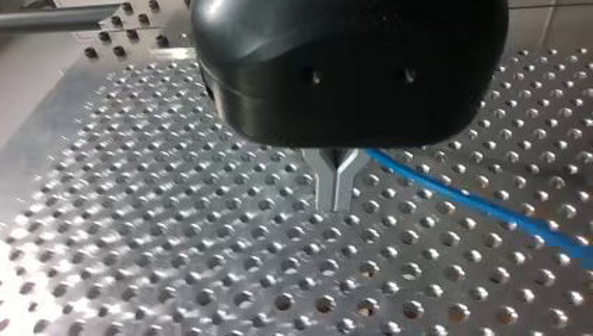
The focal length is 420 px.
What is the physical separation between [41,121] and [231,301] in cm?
23.5

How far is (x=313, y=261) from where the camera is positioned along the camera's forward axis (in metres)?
0.220

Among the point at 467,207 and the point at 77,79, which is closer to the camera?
the point at 467,207

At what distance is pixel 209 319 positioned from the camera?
20.5 cm

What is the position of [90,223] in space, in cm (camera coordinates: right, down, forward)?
(-12.7, 2.5, 25.6)

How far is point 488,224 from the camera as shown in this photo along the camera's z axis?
22.2 cm

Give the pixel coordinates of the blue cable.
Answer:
[476,203]

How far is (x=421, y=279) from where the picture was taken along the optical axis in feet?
0.676

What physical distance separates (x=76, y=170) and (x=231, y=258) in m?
0.140

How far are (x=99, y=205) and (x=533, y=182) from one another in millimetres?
256

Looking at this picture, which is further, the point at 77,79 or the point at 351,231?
the point at 77,79

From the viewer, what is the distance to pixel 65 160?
0.980 feet

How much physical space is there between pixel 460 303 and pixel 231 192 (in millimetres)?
141

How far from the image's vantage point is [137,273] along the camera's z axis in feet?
0.748

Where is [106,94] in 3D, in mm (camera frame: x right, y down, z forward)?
(-159, -71, 349)

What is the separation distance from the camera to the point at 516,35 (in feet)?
1.100

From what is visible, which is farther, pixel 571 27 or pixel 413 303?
pixel 571 27

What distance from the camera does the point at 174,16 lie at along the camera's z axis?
421mm
